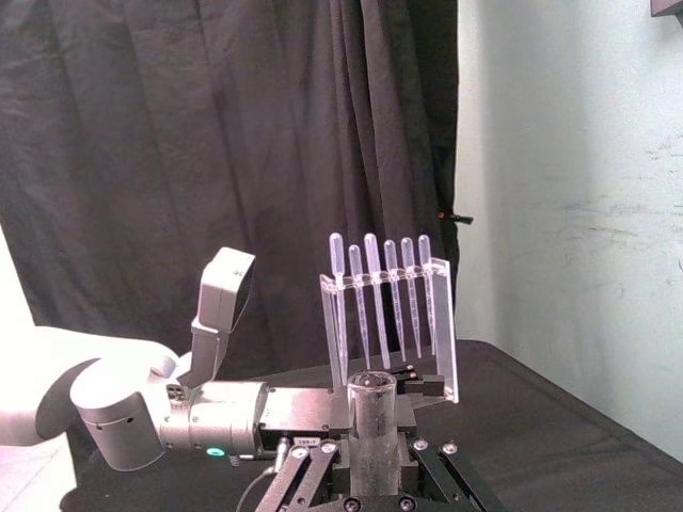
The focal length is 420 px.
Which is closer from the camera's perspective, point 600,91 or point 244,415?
point 244,415

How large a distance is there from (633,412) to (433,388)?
0.648 m

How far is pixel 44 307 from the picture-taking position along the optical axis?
3.953 feet

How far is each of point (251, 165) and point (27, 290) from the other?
0.750m

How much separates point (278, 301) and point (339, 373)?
69.8 cm

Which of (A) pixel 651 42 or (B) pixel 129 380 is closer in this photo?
(B) pixel 129 380

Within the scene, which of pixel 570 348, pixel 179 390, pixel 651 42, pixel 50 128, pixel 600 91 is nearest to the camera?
pixel 179 390

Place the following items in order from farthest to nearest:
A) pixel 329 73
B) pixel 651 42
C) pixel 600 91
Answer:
1. pixel 329 73
2. pixel 600 91
3. pixel 651 42

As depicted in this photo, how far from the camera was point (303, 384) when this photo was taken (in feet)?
2.136

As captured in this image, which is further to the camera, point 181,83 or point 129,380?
point 181,83

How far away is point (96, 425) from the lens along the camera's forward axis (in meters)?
0.309

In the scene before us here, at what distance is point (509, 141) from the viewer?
1017 mm

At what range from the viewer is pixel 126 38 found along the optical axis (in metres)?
1.064

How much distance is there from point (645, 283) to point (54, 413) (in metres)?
0.831

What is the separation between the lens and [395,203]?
0.832 meters

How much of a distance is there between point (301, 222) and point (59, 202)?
671mm

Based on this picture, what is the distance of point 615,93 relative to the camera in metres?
0.702

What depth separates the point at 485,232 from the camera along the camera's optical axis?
3.944 feet

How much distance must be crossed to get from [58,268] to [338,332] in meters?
1.050

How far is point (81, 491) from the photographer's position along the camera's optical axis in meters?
0.464

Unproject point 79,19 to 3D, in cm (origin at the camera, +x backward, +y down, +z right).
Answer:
(-105.3, -61.5, -67.3)

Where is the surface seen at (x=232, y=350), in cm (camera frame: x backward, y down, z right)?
(-121.3, 25.4, -32.9)

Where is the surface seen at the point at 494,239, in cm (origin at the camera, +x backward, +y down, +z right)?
(-116.2, -6.5, 41.2)
